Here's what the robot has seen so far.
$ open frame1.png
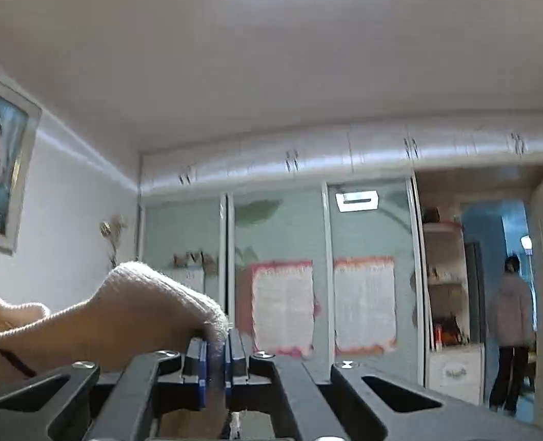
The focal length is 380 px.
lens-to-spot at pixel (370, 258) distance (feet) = 8.3
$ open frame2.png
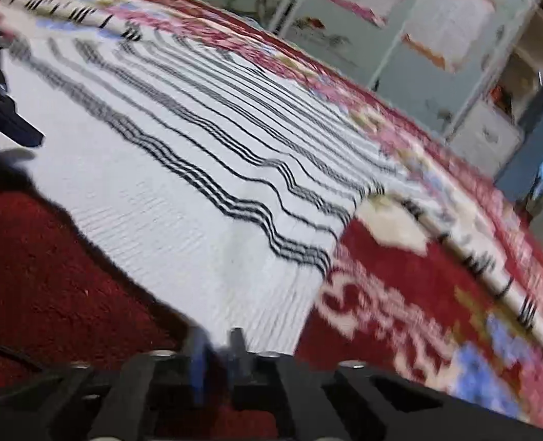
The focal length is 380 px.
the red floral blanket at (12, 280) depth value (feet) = 0.5
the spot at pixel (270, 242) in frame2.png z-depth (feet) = 0.8
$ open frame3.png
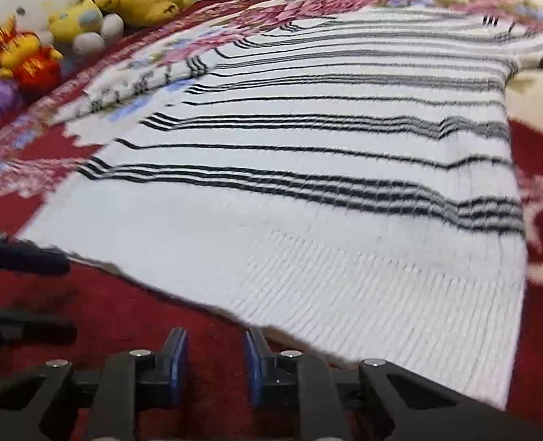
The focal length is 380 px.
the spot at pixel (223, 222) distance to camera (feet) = 0.8
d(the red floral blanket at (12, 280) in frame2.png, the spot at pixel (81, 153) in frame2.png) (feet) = 0.4
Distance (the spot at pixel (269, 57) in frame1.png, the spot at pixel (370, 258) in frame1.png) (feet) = 4.7
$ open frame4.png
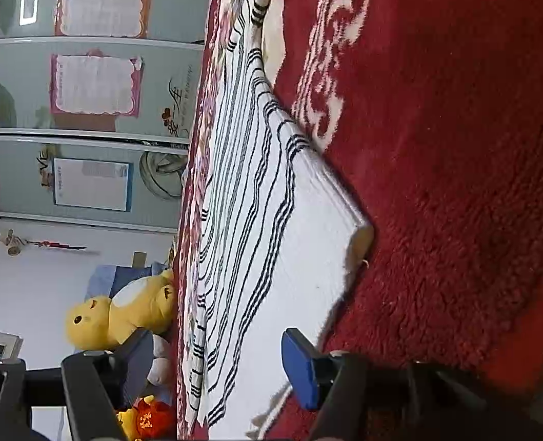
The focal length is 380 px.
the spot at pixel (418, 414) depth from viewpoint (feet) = 0.2
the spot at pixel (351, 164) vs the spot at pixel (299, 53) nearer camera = spot at pixel (351, 164)
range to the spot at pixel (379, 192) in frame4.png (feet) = 0.6
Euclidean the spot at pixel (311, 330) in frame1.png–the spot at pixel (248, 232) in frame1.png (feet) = 2.7
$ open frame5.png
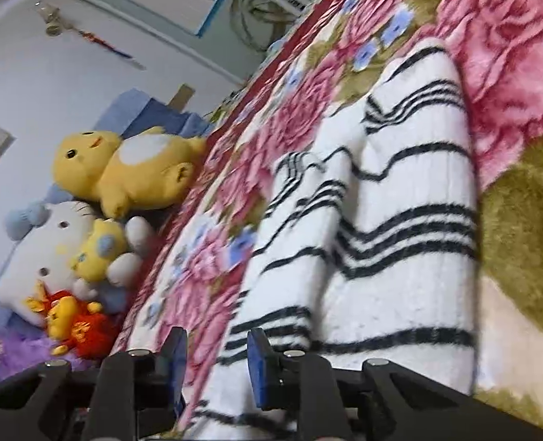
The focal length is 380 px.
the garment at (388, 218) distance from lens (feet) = 0.6
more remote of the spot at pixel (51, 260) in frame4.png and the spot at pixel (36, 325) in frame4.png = spot at pixel (51, 260) in frame4.png
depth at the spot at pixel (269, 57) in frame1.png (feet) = 7.2
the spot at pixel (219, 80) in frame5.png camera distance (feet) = 8.2
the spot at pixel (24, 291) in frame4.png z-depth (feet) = 6.9
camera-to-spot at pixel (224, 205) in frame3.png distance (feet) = 0.9
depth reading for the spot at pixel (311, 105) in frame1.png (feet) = 8.7
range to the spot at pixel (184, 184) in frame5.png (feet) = 4.4
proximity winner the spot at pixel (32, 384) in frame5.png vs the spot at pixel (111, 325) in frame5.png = spot at pixel (32, 384) in frame5.png
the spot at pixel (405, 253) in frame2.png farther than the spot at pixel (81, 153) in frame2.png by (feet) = 0.5
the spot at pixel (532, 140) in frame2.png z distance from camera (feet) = 10.7
